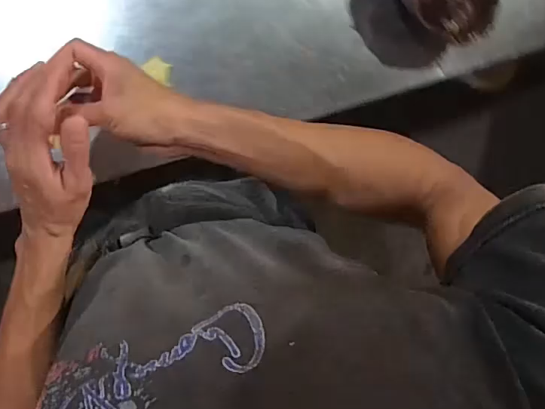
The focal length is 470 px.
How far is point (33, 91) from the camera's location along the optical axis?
0.312 metres

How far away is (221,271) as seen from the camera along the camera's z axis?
0.324 m

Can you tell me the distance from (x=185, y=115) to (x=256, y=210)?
0.622 feet

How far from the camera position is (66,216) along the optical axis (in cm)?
35.4

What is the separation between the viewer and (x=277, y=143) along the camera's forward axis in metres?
0.384

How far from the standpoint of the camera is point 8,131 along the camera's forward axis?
0.330 meters

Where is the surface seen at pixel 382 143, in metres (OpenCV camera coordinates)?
(0.098, -0.051, 0.397)

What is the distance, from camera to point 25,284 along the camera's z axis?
0.366 meters

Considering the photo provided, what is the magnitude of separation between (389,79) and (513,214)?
48.5 cm

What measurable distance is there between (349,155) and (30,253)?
0.949ft

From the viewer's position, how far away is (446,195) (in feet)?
1.201

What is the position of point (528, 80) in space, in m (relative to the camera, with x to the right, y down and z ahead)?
(1.318, -0.556, 2.016)

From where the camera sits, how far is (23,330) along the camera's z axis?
36.1 centimetres

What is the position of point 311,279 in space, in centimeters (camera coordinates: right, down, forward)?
(2.5, 4.6, 28.6)

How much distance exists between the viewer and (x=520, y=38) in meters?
0.773
